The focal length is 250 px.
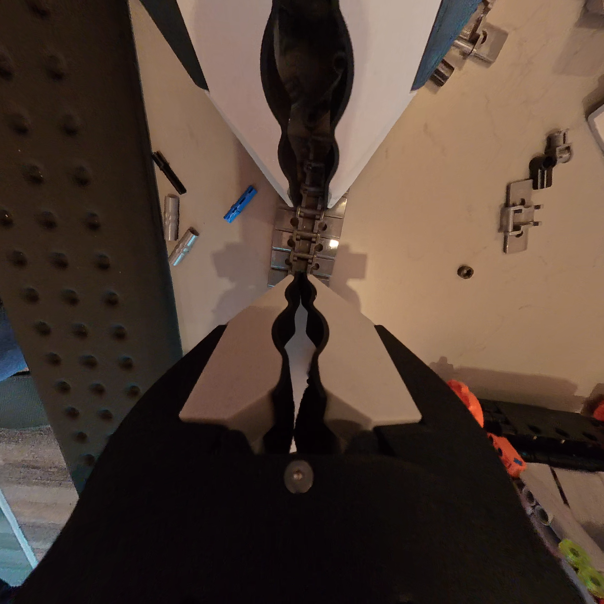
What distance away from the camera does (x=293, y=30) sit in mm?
120

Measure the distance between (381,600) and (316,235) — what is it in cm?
13.2

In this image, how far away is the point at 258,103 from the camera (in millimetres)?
82

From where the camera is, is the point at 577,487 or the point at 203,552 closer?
the point at 203,552

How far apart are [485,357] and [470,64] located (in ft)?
0.546

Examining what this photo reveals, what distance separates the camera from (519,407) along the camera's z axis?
165 millimetres

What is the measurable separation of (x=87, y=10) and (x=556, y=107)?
221 millimetres

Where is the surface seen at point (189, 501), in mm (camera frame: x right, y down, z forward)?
(-20, 36, 46)

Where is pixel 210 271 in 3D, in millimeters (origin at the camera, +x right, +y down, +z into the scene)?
(-58, -19, 161)

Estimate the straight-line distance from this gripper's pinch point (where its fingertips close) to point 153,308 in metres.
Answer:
0.094

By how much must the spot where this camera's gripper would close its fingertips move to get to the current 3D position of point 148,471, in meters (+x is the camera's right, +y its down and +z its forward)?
(-0.033, 0.050, -0.099)

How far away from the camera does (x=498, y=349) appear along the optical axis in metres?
0.171

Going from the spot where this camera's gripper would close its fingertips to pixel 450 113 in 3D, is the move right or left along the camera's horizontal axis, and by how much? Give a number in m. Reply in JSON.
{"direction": "right", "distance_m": 0.075}

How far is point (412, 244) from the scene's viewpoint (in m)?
0.151

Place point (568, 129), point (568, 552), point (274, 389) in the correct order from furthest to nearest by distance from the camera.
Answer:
point (568, 129) → point (568, 552) → point (274, 389)

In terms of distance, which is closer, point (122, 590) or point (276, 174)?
point (122, 590)

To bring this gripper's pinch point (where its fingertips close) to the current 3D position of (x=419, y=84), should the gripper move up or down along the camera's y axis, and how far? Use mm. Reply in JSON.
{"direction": "up", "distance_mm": 50}

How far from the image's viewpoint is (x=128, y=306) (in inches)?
5.93

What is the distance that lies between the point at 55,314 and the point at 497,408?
281 mm

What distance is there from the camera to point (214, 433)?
0.198 feet

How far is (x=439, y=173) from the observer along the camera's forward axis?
13.8cm

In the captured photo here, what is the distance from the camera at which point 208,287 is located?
16.5 cm

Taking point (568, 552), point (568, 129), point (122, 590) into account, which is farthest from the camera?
point (568, 129)

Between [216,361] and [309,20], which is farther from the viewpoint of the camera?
[309,20]

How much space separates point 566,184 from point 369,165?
10.7 cm

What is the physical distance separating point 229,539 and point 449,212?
0.166m

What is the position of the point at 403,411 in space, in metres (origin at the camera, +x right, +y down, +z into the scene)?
(0.026, 0.028, 0.066)
